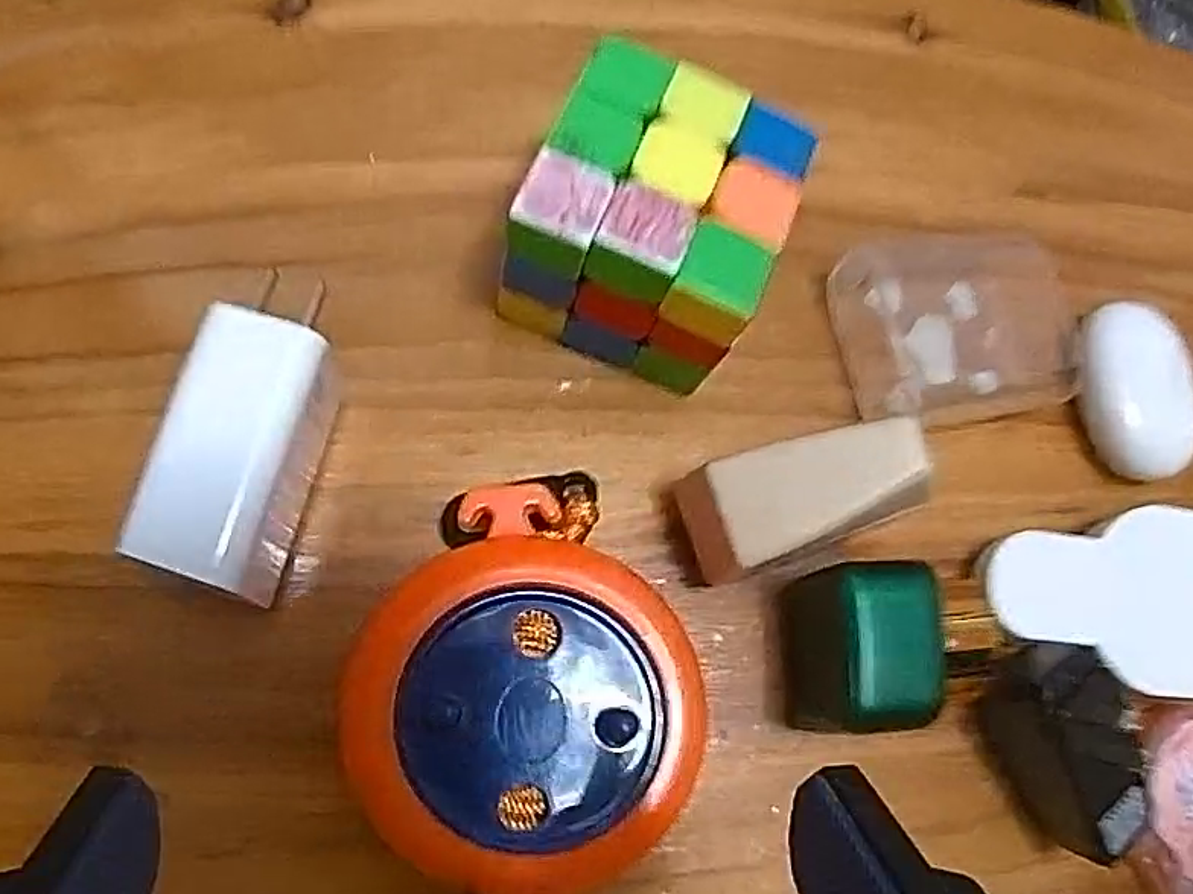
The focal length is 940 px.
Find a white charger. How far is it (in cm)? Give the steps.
Location: (238, 450)
Endpoints: (193, 579), (285, 315)
Size in the image = sqrt((285 - 193)^2 + (579 - 315)^2) = 280 px
True size: about 5.5 cm
Distance = focal length * true size / size in the image = 940 * 5.5 / 280 = 18.5 cm
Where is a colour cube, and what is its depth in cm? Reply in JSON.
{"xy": [661, 196], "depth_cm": 17.9}
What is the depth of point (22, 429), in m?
0.222
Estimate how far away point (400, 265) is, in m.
0.232
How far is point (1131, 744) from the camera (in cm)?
18.3
